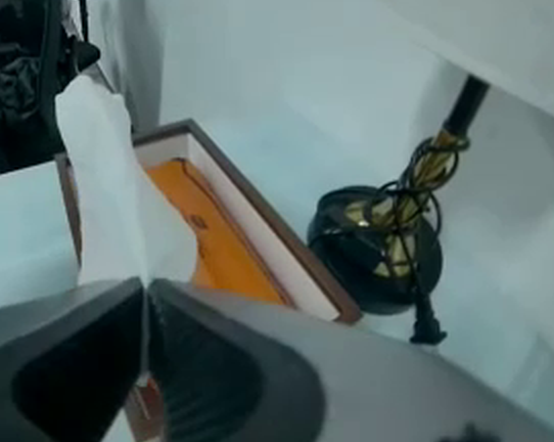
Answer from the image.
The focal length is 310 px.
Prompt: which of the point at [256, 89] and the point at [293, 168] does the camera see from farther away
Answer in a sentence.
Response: Comparing how far the point at [256, 89] and the point at [293, 168] are from the camera, the farther is the point at [256, 89].

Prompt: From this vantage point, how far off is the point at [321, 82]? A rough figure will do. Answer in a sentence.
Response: The point at [321, 82] appears at a camera distance of 41 cm.

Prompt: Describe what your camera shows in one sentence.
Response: A gripper holds a limp white item over an open brown-rimmed box with something orange inside, next to what looks like a lamp with a black and gold stand and its cord wrapped around it, on a pale surface.

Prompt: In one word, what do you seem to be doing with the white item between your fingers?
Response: Holding

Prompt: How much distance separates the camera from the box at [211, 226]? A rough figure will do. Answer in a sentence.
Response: The box at [211, 226] sits 22 cm from the camera.

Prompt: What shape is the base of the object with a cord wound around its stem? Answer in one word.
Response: Round

